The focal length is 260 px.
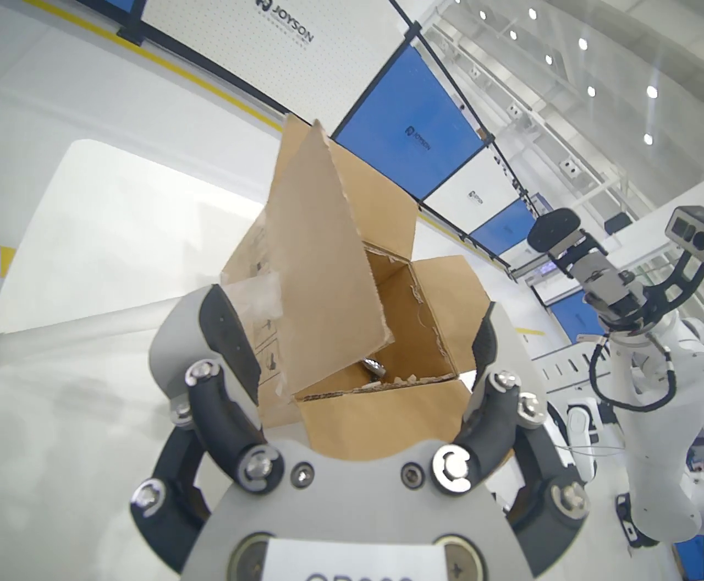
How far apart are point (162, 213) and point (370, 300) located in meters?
0.404

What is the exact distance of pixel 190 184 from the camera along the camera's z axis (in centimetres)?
45.4

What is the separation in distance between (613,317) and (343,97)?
2420 millimetres

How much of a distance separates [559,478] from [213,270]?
1.465 feet

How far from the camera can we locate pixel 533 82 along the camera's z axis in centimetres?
463.4

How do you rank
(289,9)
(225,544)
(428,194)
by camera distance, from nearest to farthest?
(225,544) < (289,9) < (428,194)

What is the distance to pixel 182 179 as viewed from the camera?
1.468 ft

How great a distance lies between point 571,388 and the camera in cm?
251.0

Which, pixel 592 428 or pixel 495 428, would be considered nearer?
pixel 495 428

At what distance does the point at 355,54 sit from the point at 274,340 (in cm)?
237.7

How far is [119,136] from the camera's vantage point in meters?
1.092

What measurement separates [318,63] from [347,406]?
2385mm

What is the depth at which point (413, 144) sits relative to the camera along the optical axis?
101.48 inches

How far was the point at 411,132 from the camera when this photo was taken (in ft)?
8.051

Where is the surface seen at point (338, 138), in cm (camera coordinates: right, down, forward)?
(-18.3, -137.4, 233.9)

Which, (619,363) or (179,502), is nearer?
(179,502)

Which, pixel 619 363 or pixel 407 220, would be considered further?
pixel 407 220

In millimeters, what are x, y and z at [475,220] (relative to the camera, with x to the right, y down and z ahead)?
(1716, -1036, 3846)

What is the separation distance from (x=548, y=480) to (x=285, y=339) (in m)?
0.202

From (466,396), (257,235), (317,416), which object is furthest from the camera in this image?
(466,396)

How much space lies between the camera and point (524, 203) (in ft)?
12.330

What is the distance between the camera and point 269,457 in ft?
0.200

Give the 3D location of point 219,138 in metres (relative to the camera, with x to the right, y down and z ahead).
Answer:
(-0.840, -0.920, 1.539)
